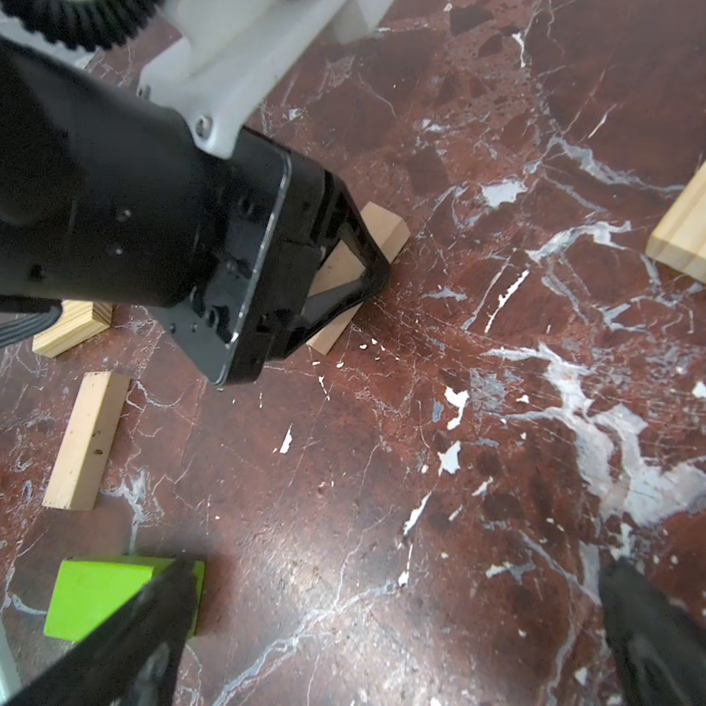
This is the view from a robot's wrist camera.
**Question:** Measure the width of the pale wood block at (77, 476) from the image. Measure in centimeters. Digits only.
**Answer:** 2.7

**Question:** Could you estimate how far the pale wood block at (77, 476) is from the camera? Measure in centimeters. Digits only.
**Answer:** 23.2

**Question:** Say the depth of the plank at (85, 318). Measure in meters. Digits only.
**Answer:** 0.282

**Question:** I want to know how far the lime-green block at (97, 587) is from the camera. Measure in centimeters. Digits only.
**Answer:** 18.0

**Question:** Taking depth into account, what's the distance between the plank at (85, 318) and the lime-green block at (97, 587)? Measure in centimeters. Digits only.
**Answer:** 17.6

